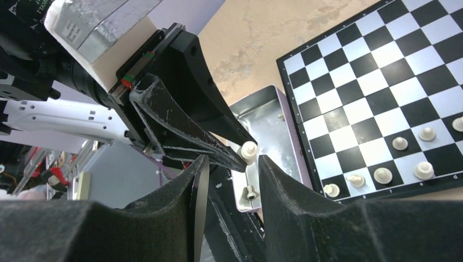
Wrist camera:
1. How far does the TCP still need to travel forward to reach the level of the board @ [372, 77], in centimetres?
19.2 centimetres.
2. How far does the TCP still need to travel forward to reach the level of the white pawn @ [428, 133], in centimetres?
9.0 centimetres.
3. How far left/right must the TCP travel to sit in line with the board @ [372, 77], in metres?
0.197 metres to the right.
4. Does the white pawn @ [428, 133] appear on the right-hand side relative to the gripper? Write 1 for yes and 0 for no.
1
